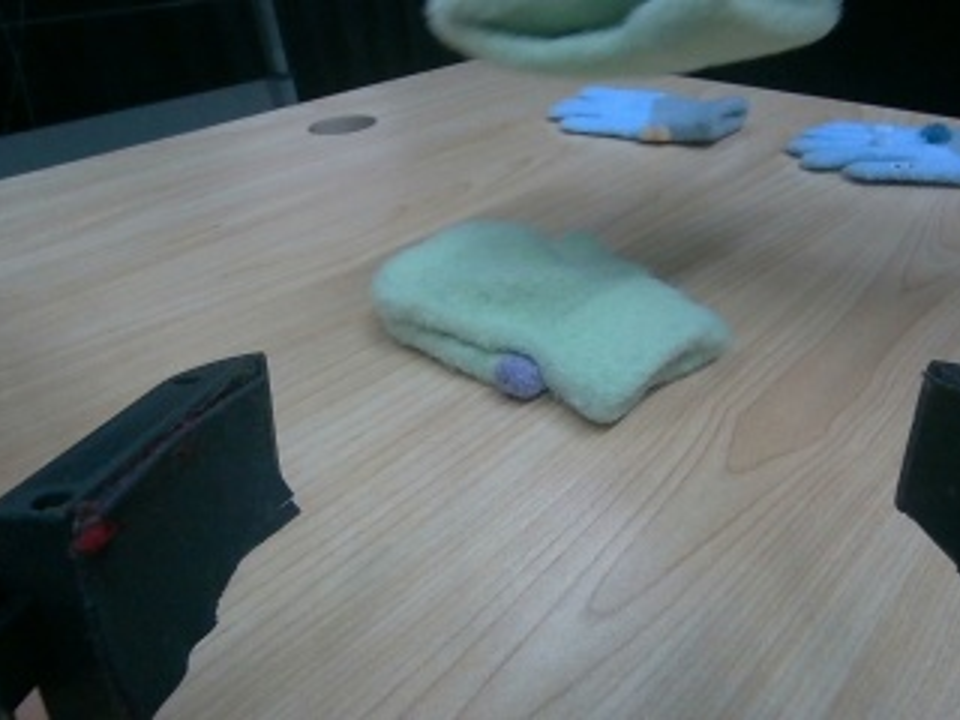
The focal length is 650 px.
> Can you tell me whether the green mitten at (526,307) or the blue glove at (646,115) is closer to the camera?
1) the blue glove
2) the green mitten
2
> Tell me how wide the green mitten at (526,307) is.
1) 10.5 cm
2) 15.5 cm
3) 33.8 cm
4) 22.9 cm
1
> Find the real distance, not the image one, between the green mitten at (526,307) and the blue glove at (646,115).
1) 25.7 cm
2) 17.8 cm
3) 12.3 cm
1
